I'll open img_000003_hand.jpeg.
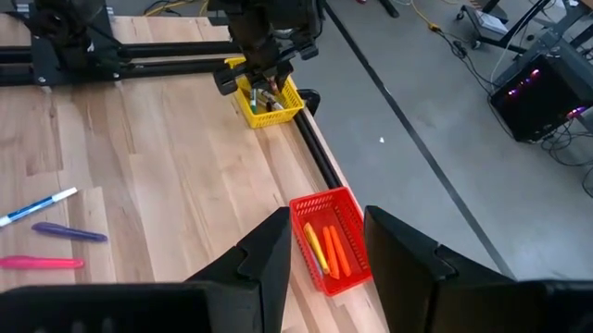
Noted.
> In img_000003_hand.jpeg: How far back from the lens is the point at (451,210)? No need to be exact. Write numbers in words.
One hundred seventy-eight centimetres
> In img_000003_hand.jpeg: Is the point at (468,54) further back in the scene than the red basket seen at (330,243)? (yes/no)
Yes
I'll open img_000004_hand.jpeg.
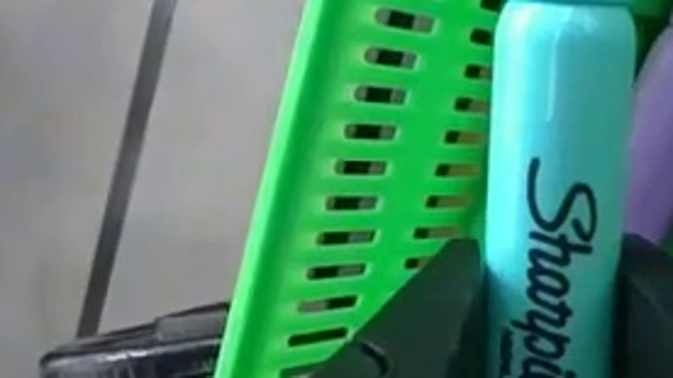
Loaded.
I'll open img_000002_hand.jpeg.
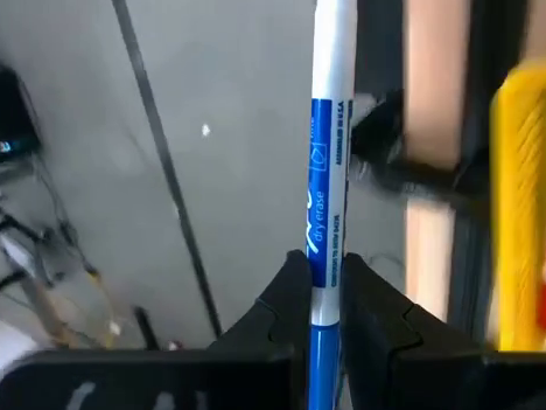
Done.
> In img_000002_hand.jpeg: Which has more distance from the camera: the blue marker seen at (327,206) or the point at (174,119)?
The point at (174,119)
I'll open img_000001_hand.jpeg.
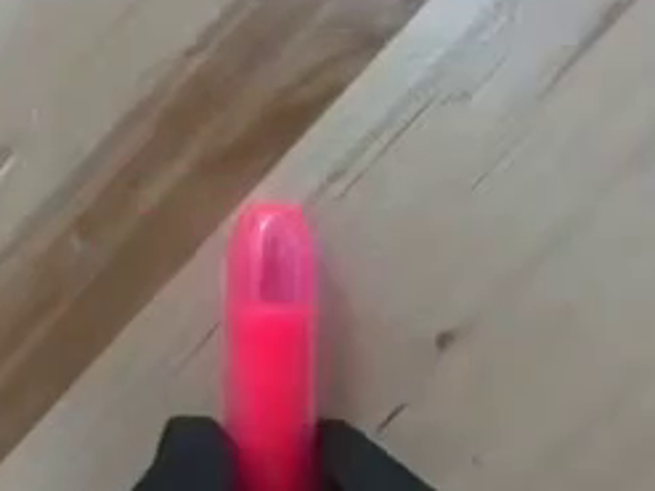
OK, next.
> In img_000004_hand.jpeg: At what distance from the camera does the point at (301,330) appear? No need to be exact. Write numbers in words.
Fifteen centimetres
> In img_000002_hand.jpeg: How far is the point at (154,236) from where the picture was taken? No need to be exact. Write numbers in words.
Two hundred one centimetres
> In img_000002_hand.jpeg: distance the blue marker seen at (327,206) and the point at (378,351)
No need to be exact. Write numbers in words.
Four centimetres
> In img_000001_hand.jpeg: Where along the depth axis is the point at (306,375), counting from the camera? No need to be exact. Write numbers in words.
Ten centimetres
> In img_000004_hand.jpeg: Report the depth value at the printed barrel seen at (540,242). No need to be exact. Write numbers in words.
Nine centimetres
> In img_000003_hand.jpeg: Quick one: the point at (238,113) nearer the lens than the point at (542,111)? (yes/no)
Yes
